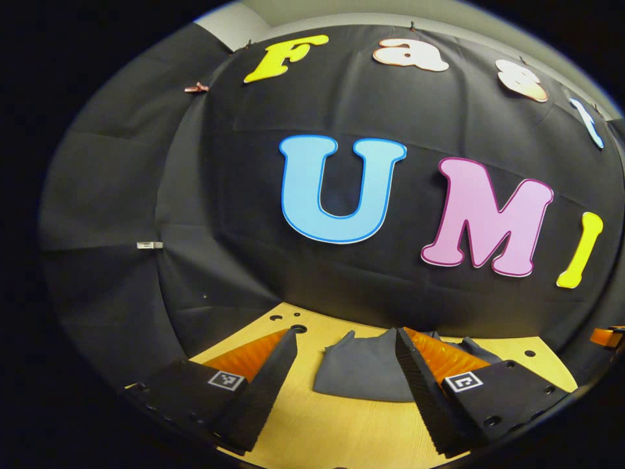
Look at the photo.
How much is the distance from the spot at pixel x=440, y=185 to the garment near x=361, y=371 (millimeters)?

558

The spot at pixel x=307, y=84 further away than the garment near x=361, y=371?

yes

Determine whether the spot at pixel x=440, y=185 is positioned at a distance of less than 200mm from the camera.

no

In this picture, how far from the camera is the spot at pixel x=488, y=115 (millimeters)?

306

